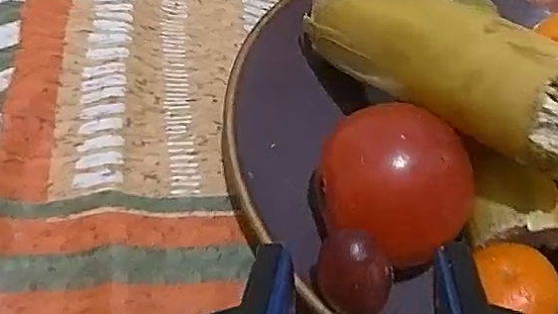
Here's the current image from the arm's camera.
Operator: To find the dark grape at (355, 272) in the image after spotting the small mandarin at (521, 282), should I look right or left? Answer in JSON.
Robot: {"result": "left"}
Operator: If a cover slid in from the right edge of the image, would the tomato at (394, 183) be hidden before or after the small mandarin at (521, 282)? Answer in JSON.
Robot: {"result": "after"}
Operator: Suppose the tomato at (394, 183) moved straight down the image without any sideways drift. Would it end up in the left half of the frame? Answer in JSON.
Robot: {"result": "no"}
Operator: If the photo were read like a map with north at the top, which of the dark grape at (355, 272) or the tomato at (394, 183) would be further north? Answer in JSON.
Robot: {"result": "the tomato"}
